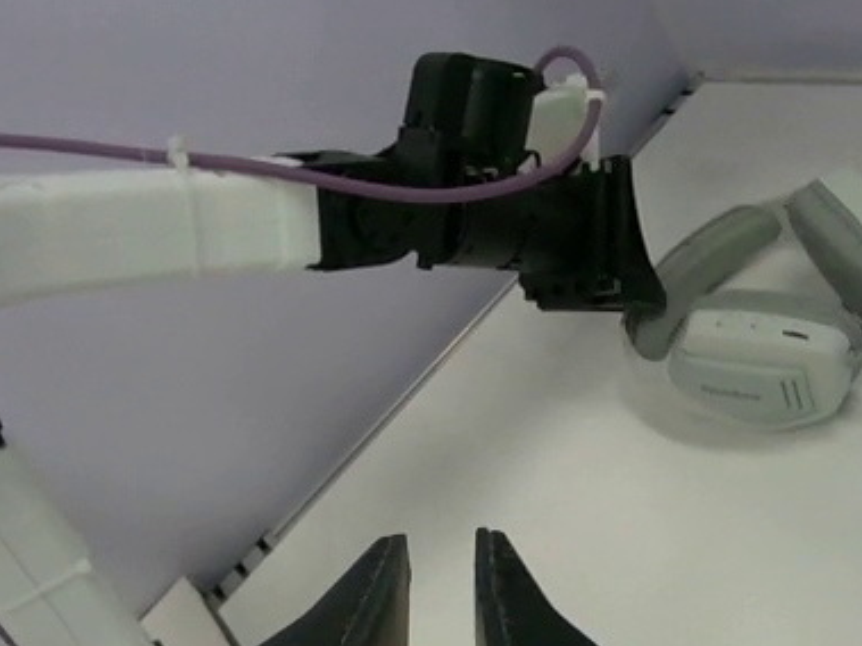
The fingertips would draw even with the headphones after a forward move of 303 mm.
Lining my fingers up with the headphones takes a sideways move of 187 mm to the right.
